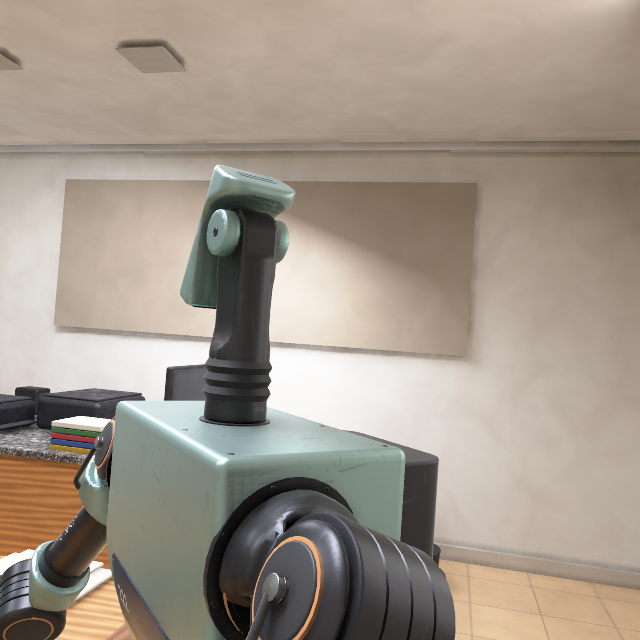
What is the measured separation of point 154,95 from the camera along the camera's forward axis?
3762mm

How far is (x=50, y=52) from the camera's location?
3.256 meters

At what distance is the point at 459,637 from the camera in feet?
9.932

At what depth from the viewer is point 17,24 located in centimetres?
296.9

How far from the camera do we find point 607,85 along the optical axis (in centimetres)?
317.4

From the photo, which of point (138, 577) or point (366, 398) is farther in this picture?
point (366, 398)

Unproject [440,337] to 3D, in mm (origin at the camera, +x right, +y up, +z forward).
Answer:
(869, -126, 4178)

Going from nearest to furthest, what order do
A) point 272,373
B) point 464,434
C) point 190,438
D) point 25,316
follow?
point 190,438 < point 464,434 < point 272,373 < point 25,316

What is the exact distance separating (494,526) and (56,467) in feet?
9.551

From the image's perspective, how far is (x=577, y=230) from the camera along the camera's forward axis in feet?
13.307

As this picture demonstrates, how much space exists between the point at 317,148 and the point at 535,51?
1918mm

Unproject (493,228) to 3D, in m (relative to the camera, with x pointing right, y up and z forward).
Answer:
(1.254, 0.661, 4.186)

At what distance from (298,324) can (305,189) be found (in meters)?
1.040

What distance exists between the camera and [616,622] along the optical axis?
10.915 ft

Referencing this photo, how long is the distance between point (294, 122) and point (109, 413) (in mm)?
2369

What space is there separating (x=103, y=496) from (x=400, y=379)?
3668 mm

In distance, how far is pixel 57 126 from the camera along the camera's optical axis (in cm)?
450.8

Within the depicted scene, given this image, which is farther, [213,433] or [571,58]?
[571,58]

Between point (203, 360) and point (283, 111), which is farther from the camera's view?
point (203, 360)

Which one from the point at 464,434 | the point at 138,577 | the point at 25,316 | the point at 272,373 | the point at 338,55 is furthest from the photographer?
the point at 25,316

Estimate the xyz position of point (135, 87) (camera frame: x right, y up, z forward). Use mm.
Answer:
(-1164, 1467, 3656)

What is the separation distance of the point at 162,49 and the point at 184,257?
1882mm

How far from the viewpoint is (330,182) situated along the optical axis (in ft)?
14.485
